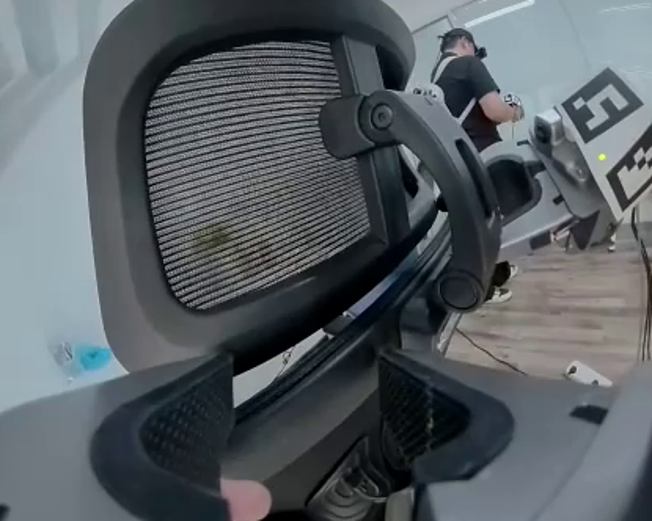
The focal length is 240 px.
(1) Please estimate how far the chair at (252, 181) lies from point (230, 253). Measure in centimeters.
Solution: 3.4
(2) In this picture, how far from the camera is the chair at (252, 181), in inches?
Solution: 3.8
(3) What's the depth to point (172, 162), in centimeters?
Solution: 8.1
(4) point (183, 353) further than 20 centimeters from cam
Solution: nope
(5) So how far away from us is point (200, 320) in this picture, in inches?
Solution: 3.5
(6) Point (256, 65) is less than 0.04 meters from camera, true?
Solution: nope
